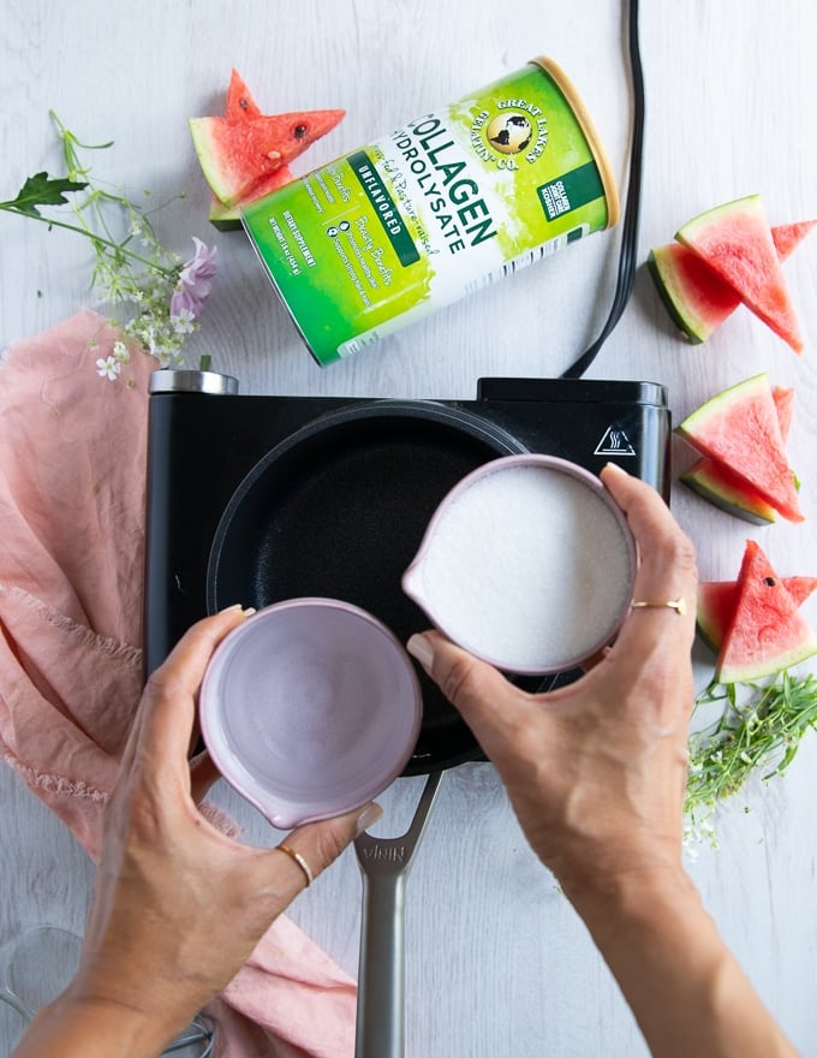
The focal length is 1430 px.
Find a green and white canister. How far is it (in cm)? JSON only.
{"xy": [433, 209], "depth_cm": 73.8}
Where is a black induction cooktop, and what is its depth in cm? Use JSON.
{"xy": [350, 494], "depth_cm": 78.0}
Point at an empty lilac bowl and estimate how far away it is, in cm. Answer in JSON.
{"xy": [310, 708], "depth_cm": 68.4}
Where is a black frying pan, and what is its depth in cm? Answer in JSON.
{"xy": [355, 527], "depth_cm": 77.5}
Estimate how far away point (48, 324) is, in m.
0.833
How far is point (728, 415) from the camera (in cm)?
79.3
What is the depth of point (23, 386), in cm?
81.8
